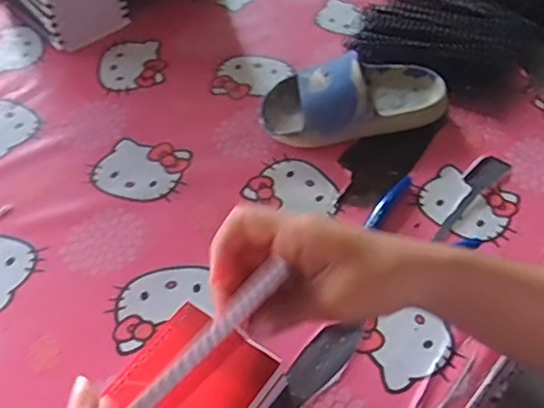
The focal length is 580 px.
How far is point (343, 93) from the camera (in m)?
0.521
